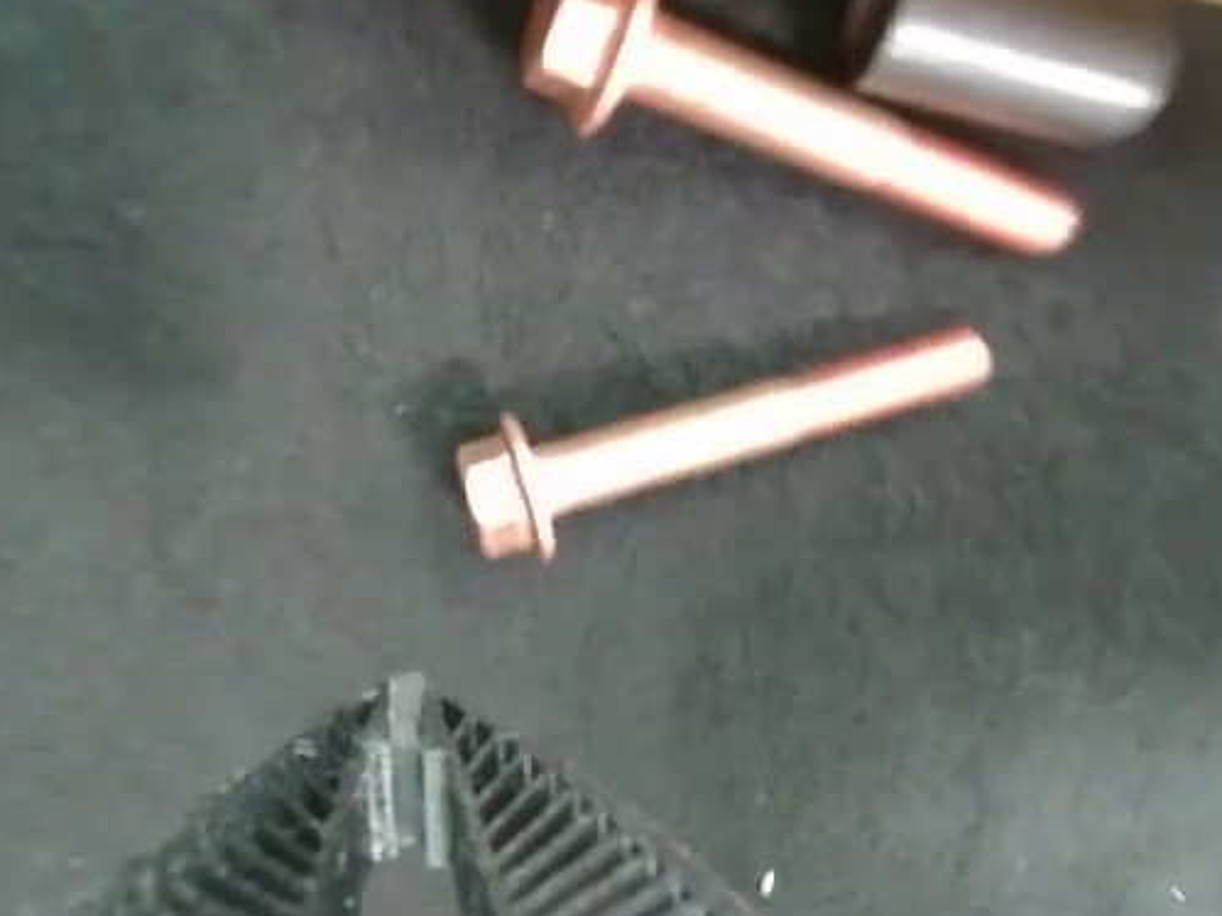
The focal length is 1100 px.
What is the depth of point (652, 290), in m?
0.155
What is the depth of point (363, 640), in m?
0.173
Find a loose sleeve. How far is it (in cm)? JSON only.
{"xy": [1012, 57], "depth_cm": 13.2}
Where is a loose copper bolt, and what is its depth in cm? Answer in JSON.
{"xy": [708, 446], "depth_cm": 15.7}
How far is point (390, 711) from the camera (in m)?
0.120
